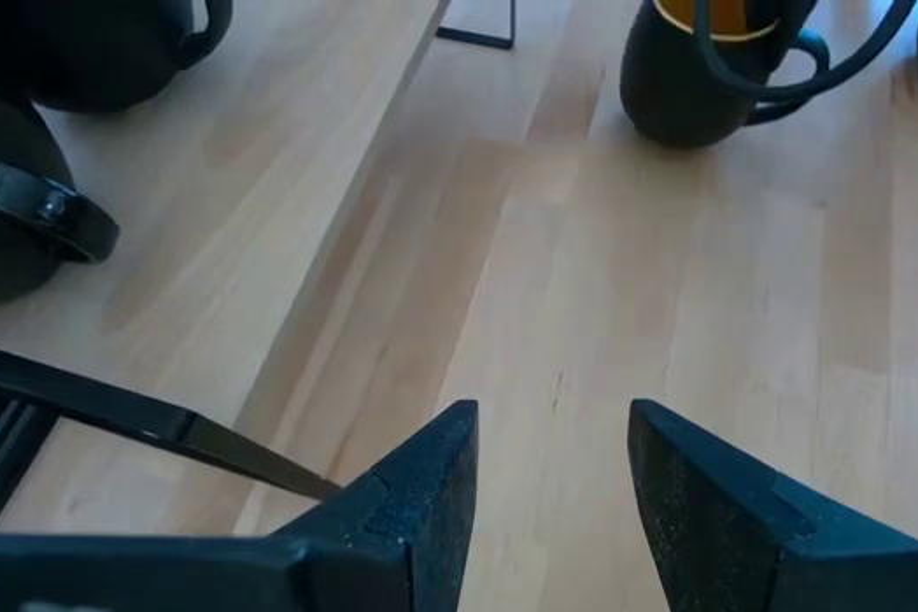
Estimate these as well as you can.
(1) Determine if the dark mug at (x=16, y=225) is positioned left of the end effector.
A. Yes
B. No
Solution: A
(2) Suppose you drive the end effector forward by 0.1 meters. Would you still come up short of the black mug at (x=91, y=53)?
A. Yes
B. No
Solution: A
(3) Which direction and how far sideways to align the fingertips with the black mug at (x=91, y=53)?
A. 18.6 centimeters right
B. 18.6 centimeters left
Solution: B
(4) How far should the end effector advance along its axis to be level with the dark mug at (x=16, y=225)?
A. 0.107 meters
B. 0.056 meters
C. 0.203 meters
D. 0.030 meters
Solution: A
